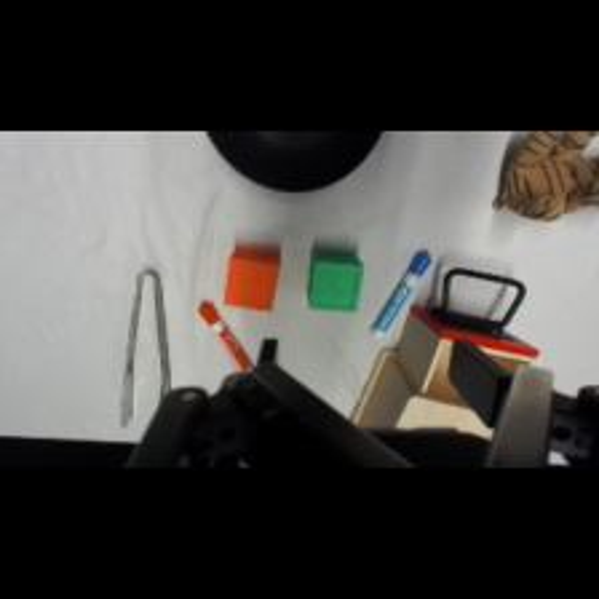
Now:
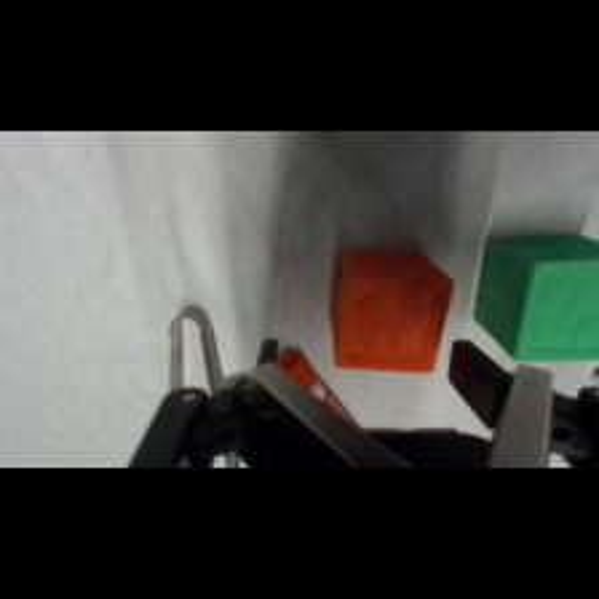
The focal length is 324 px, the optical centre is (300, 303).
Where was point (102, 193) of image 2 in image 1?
[105, 199]
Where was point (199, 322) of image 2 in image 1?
[154, 277]
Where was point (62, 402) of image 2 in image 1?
[56, 322]
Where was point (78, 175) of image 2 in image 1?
[92, 188]
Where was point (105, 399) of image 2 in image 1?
[86, 323]
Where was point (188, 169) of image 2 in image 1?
[156, 194]
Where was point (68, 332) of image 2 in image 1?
[69, 277]
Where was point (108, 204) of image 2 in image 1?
[107, 206]
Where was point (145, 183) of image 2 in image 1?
[131, 197]
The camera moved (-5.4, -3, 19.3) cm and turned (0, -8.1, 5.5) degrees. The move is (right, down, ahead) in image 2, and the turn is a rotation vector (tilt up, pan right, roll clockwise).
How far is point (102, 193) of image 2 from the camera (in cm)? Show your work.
Same point in image 1: (105, 199)
Lens distortion: small
Without the rotation = (105, 199) rotated by (0, 8.1, -5.5) degrees = (155, 222)
Disparity in x = 155 - 102 = 53 px
Pixels from centre = 155 - 300 = -145 px
Depth = (focal length * move right - pixels from centre * move ahead) / disparity = (324 * (-5.4) - (-145) * 19.3) / 53 = (-1749.6 - (-2798.5)) / 53 = 1048.9 / 53 = 19.8 cm
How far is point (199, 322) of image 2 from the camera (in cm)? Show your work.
Same point in image 1: (154, 277)
Lens distortion: small
Without the rotation = (154, 277) rotated by (0, 8.1, -5.5) degrees = (204, 290)
Disparity in y = 290 - 322 = -32 px
Pixels from centre = 290 - 303 = -13 px
Depth = (focal length * move down - pixels from centre * move ahead) / disparity = (324 * (-3) - (-13) * 19.3) / (-32) = (-972 - (-250.9)) / (-32) = -721.1 / (-32) = 22.5 cm
